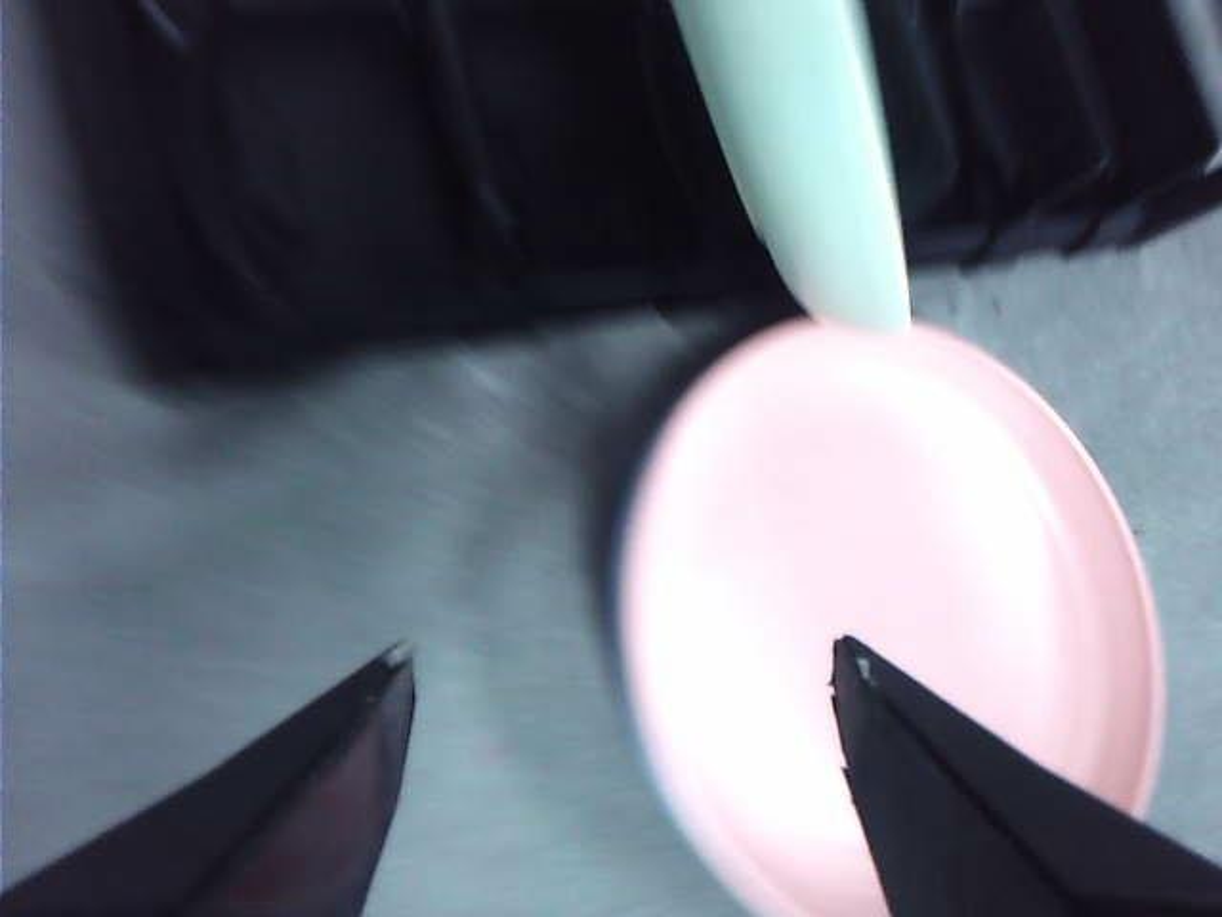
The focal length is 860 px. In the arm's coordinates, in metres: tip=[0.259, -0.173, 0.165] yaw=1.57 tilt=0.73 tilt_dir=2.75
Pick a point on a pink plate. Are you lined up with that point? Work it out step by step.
Pink plate: at (898, 610)
Spot straight below the gripper: (467, 702)
Offset right in the picture ≈ 0.149 m
Offset up in the picture ≈ 0.033 m
Picture right, in the arm's axes = (cos(yaw), sin(yaw)) = (cos(1.57), sin(1.57)) = (0.001, 1.000)
Picture up, in the arm's axes = (-sin(yaw), cos(yaw)) = (-1.000, 0.001)
Move = offset right × picture right + offset up × picture up = 0.149 × (0.001, 1.000) + 0.033 × (-1.000, 0.001) = (-0.033, 0.149) m
Goal = tip + move = (0.259, -0.173) + (-0.033, 0.149) = (0.226, -0.024) m
Distance to move = √((-0.033)² + 0.149²) = 0.153 m
Lined up (within 0.02 m)? 0.153 ≥ 0.02, so no
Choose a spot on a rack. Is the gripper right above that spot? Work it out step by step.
Rack: at (380, 172)
Spot straight below the gripper: (467, 702)
Offset right in the picture ≈ -0.039 m
Offset up in the picture ≈ 0.159 m
Picture right, in the arm's axes = (cos(yaw), sin(yaw)) = (cos(1.57), sin(1.57)) = (0.001, 1.000)
Picture up, in the arm's axes = (-sin(yaw), cos(yaw)) = (-1.000, 0.001)
Move = offset right × picture right + offset up × picture up = -0.039 × (0.001, 1.000) + 0.159 × (-1.000, 0.001) = (-0.159, -0.039) m
Goal = tip + move = (0.259, -0.173) + (-0.159, -0.039) = (0.100, -0.212) m
Distance to move = √((-0.159)² + (-0.039)²) = 0.164 m
Lined up (within 0.02 m)? 0.164 ≥ 0.02, so no
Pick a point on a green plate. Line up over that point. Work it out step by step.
Green plate: at (804, 134)
Spot straight below the gripper: (467, 702)
Offset right in the picture ≈ 0.038 m
Offset up in the picture ≈ 0.103 m
Picture right, in the arm's axes = (cos(yaw), sin(yaw)) = (cos(1.57), sin(1.57)) = (0.001, 1.000)
Picture up, in the arm's axes = (-sin(yaw), cos(yaw)) = (-1.000, 0.001)
Move = offset right × picture right + offset up × picture up = 0.038 × (0.001, 1.000) + 0.103 × (-1.000, 0.001) = (-0.103, 0.038) m
Goal = tip + move = (0.259, -0.173) + (-0.103, 0.038) = (0.156, -0.135) m
Distance to move = √((-0.103)² + 0.038²) = 0.110 m
Lined up before moving (within 0.02 m)? 0.110 ≥ 0.02, so no
